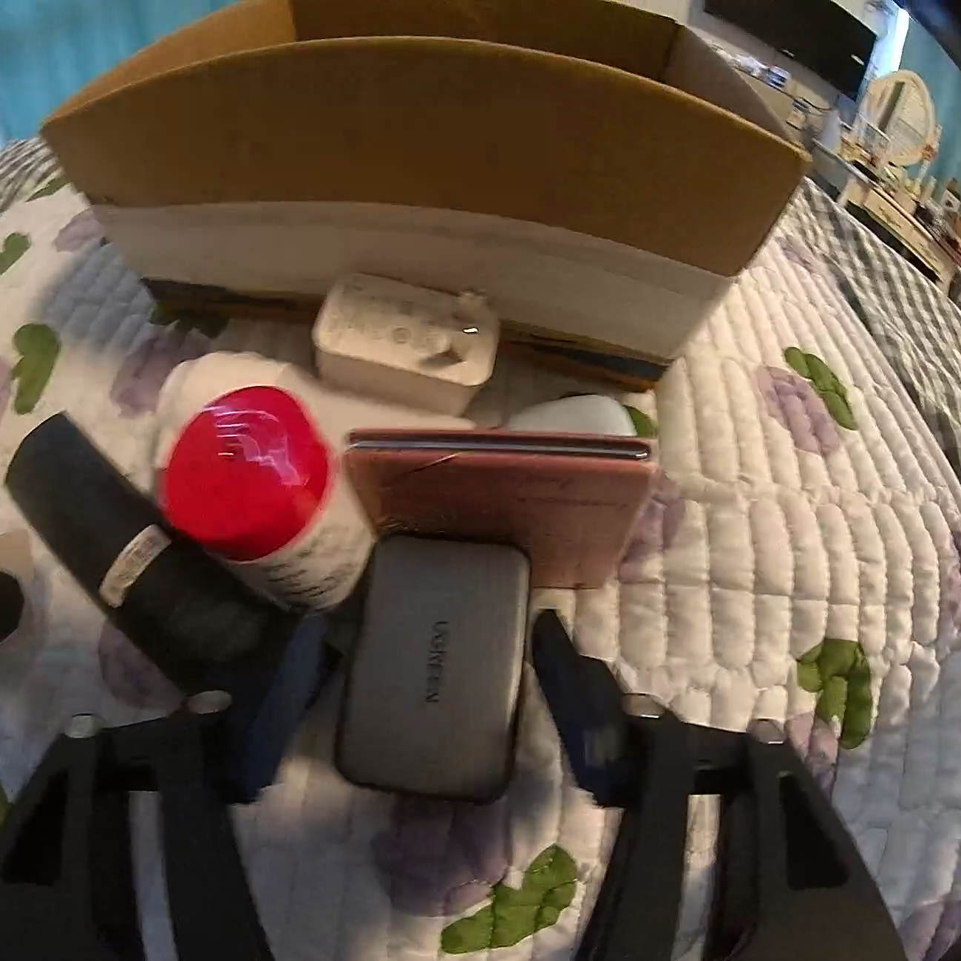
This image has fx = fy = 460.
the small white case at <387, 338> size along longest axis (inches) = 2.0
